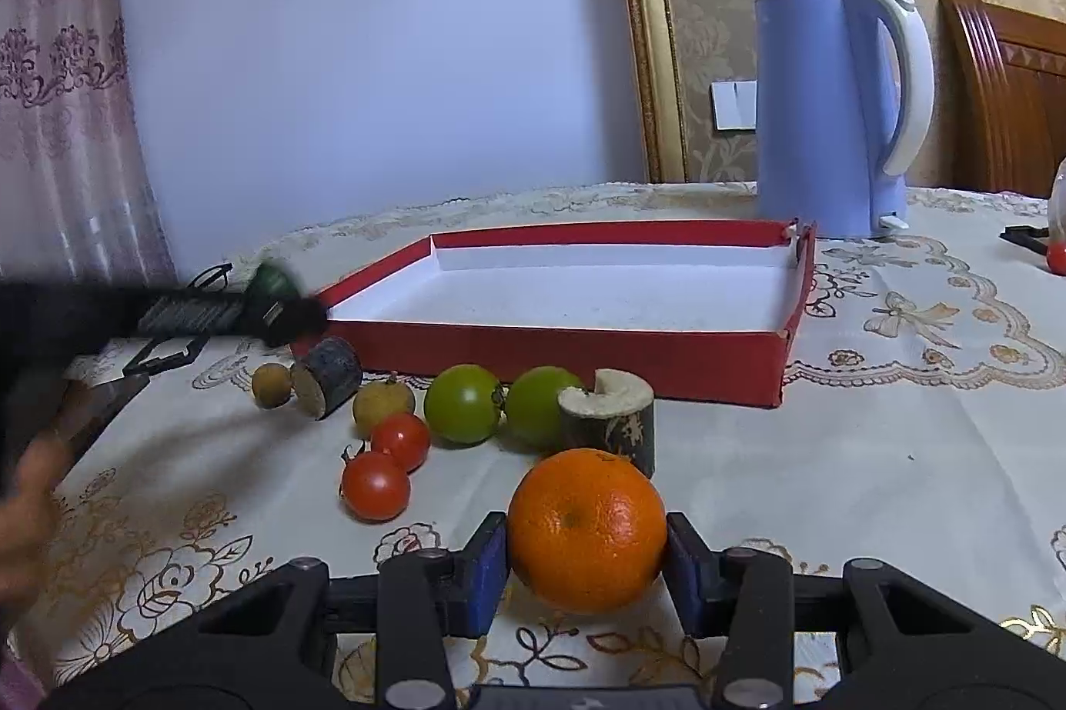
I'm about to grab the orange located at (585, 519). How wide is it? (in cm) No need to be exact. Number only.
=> 3
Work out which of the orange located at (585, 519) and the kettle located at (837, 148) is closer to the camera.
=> orange
